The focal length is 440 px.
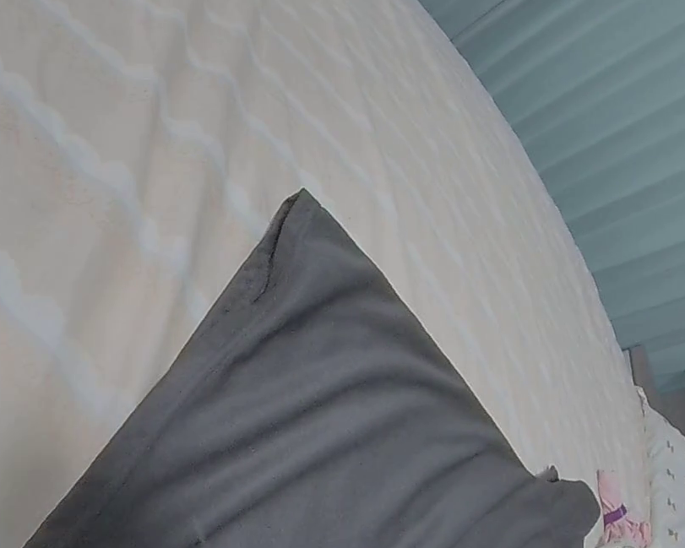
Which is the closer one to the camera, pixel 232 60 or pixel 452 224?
pixel 232 60

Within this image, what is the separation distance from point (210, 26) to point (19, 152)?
22.7 cm

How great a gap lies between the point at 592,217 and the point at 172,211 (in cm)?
166.7

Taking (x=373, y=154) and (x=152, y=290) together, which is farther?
(x=373, y=154)

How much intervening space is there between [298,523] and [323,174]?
26.0 centimetres

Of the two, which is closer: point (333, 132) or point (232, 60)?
point (232, 60)

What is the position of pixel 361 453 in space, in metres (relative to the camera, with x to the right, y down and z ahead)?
(0.016, 0.108, 0.260)

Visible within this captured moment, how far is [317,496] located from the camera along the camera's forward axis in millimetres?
220

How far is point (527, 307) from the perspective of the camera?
0.65 m

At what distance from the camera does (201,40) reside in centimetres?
32.5

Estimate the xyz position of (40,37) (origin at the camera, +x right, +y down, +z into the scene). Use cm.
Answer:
(-16.6, -15.5, 21.7)

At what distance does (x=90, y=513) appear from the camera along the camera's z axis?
0.13 m

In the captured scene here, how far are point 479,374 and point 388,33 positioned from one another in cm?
57.0

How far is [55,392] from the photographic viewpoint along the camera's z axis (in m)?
0.14

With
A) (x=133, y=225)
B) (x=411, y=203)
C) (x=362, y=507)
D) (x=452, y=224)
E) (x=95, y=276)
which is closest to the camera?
(x=95, y=276)

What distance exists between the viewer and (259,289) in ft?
0.81

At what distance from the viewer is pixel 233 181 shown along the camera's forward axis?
0.908 ft

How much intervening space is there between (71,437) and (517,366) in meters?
0.51

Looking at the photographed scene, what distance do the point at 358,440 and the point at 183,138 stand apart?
0.700 ft

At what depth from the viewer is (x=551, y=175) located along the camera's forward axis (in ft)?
5.10

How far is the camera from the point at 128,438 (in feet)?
0.50

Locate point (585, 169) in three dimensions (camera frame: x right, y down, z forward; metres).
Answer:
(0.825, -0.374, 1.499)

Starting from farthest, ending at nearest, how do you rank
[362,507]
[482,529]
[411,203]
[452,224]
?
[452,224]
[411,203]
[482,529]
[362,507]
